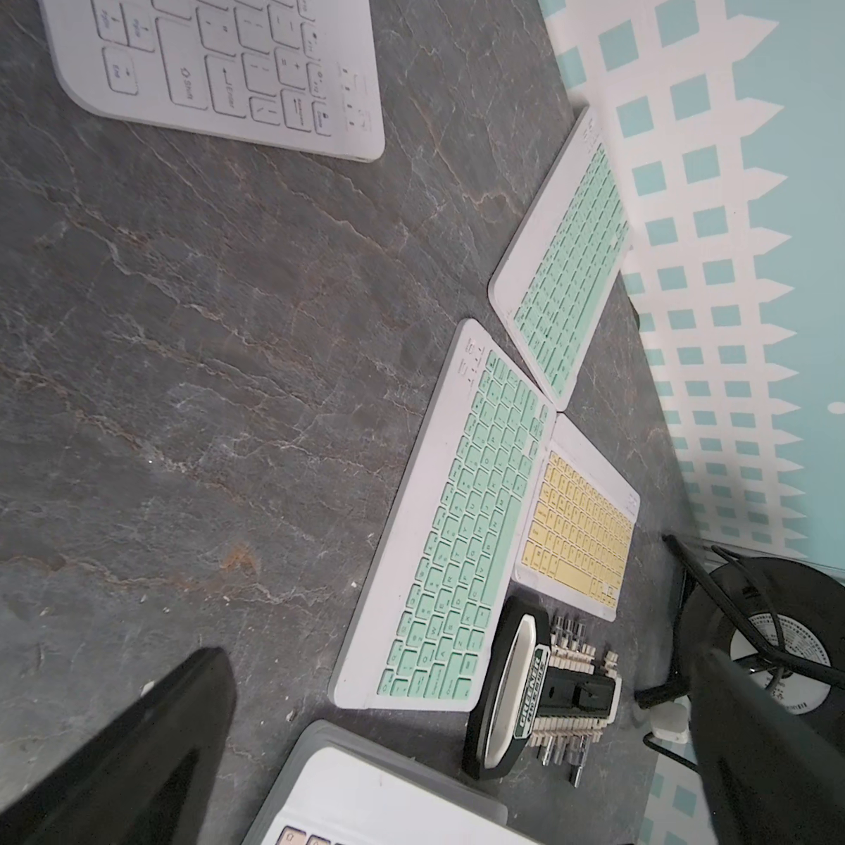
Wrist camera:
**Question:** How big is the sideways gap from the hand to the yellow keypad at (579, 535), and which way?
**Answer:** Just about 12.8 cm right.

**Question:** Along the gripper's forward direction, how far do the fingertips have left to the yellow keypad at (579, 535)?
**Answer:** Looks like 31.9 cm.

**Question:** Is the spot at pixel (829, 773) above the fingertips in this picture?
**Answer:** No.

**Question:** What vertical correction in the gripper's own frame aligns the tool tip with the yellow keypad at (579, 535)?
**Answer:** You'd move 24.0 cm down.

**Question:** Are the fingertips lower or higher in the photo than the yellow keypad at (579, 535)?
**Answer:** In the photo, the fingertips appear lower than the yellow keypad at (579, 535).

